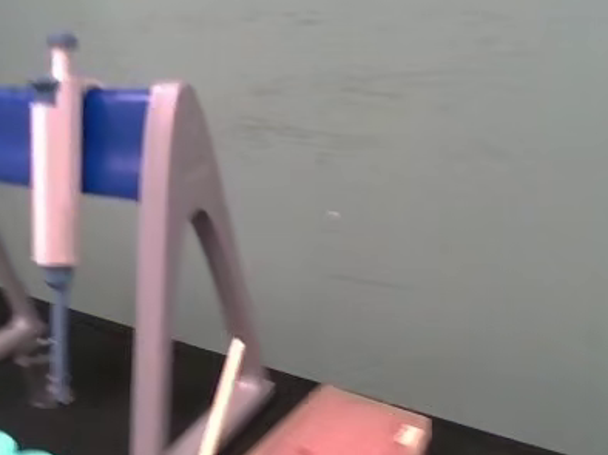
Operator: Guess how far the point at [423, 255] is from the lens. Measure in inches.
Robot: Around 30.1 inches
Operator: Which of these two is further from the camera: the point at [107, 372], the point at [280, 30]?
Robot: The point at [280, 30]
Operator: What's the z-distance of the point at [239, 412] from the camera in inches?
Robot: Around 18.7 inches
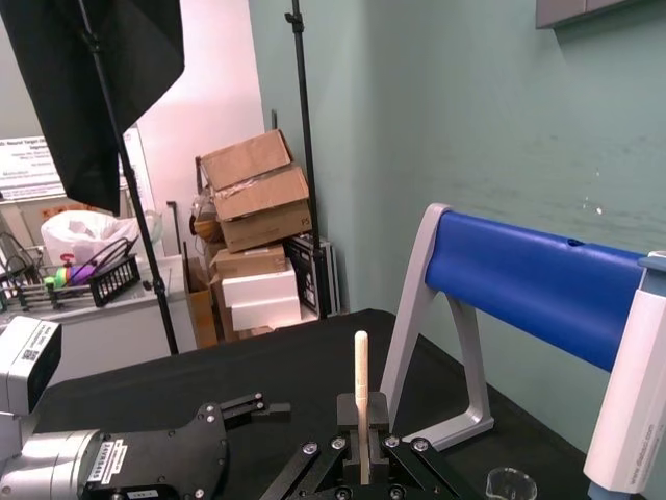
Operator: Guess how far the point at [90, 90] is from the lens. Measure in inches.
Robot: Around 37.6 inches
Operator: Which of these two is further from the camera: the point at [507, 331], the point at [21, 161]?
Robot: The point at [21, 161]
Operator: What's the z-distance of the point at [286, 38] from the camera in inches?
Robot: Around 73.5 inches
